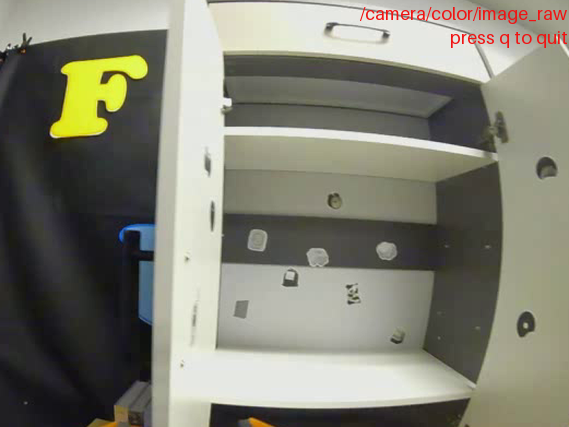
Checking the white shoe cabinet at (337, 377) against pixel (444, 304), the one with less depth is the white shoe cabinet at (337, 377).
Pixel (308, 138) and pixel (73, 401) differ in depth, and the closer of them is pixel (308, 138).
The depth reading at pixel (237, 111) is 77.8 centimetres.
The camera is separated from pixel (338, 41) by 52.6 centimetres.
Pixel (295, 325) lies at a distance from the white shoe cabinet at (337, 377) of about 19.7 centimetres.
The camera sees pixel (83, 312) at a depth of 76.9 centimetres.
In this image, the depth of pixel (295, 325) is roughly 75.4 centimetres.
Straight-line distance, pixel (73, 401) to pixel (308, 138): 98.9 centimetres.
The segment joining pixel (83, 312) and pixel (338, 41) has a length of 91.8 centimetres.
